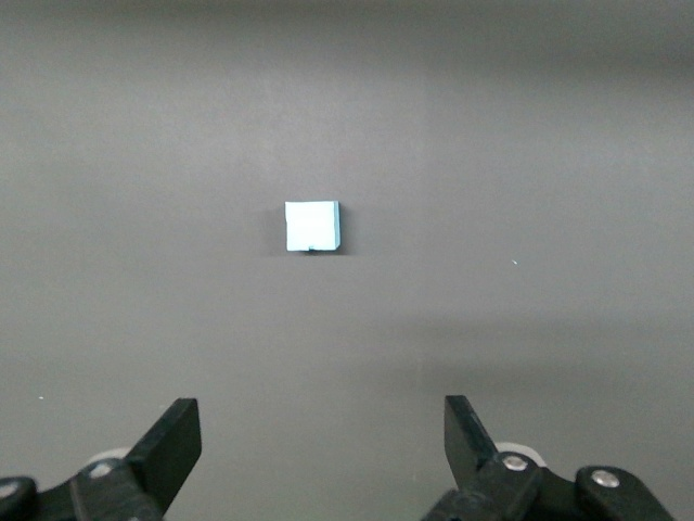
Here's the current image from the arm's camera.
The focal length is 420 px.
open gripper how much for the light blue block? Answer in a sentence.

The light blue block is roughly 2.6 inches across.

